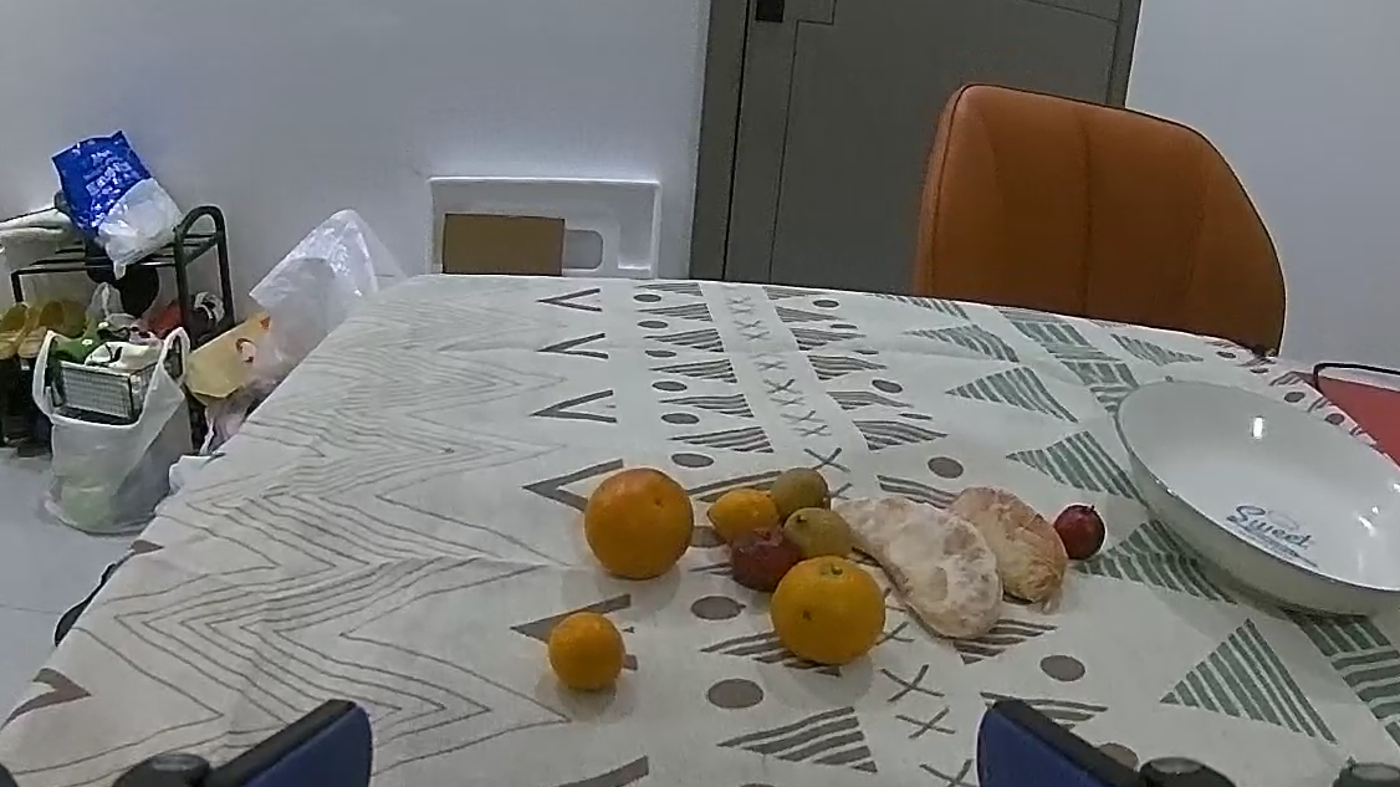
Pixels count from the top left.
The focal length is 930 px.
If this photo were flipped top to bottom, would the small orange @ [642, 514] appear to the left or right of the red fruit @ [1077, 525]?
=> left
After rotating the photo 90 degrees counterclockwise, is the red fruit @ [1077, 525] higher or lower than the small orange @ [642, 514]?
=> higher
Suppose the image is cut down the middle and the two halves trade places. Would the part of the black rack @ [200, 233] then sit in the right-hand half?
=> yes
